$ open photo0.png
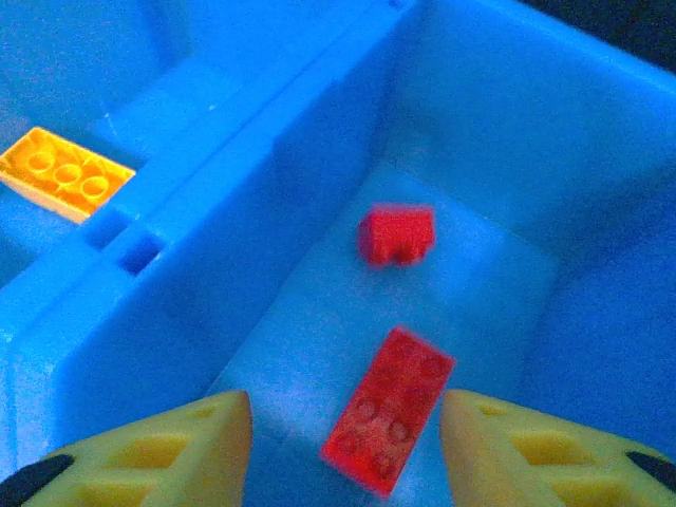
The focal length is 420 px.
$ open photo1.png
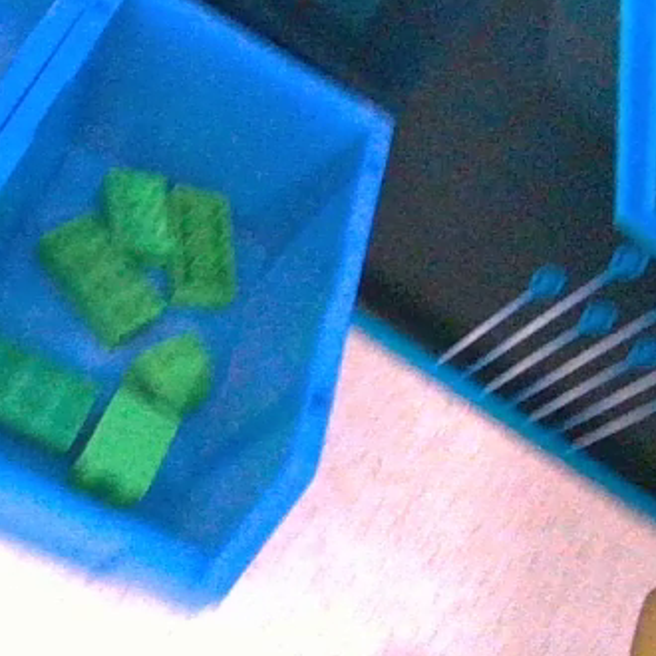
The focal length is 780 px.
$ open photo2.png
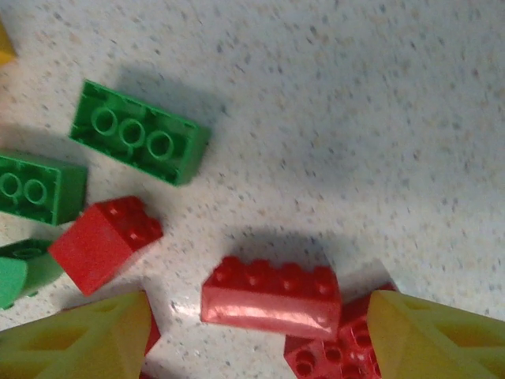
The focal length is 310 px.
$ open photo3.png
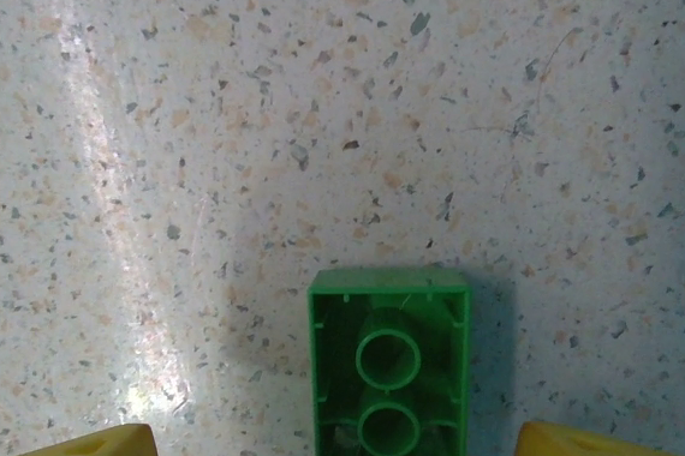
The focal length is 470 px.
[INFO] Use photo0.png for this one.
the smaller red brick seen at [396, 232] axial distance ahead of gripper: 12.7 centimeters
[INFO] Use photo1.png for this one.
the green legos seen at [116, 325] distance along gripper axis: 26.8 centimeters
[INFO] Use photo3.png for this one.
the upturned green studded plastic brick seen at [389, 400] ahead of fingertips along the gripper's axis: 0.8 centimeters
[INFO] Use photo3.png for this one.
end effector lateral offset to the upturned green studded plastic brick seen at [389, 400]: right 1.1 centimeters
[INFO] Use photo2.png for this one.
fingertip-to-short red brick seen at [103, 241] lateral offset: left 7.5 centimeters
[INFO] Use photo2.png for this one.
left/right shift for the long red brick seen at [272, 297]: right 0.7 centimeters
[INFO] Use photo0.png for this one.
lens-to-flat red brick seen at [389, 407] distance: 17.4 centimeters
